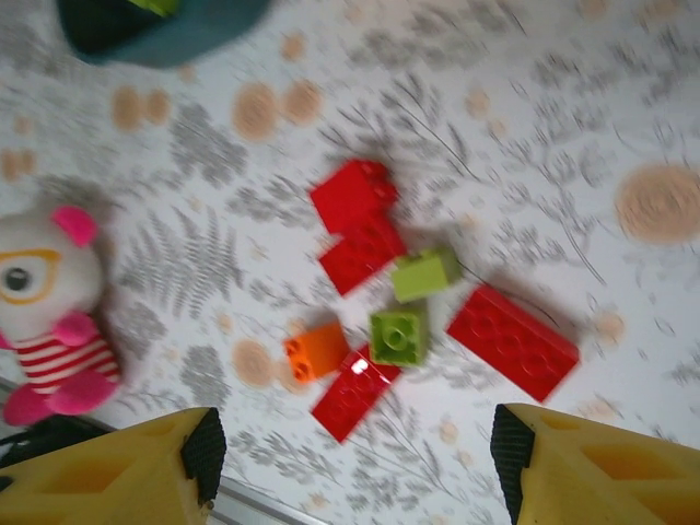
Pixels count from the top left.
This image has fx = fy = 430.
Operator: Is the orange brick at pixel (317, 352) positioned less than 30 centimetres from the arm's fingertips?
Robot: yes
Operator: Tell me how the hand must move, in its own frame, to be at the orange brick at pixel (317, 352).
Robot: 2.4 centimetres left / 10.3 centimetres down / 16.3 centimetres forward
